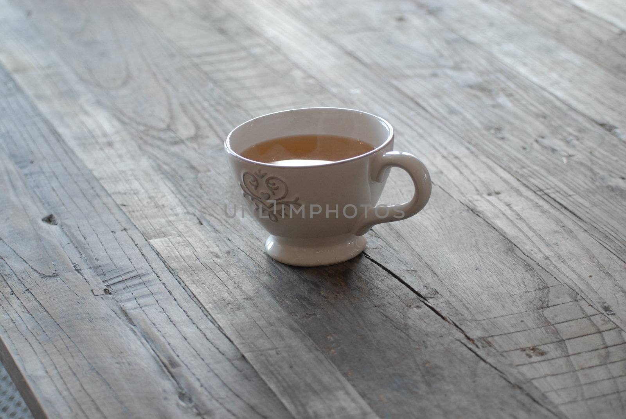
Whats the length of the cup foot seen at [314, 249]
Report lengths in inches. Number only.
2.4

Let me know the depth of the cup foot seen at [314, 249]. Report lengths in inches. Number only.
25.1

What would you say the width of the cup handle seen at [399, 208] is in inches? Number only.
1.5

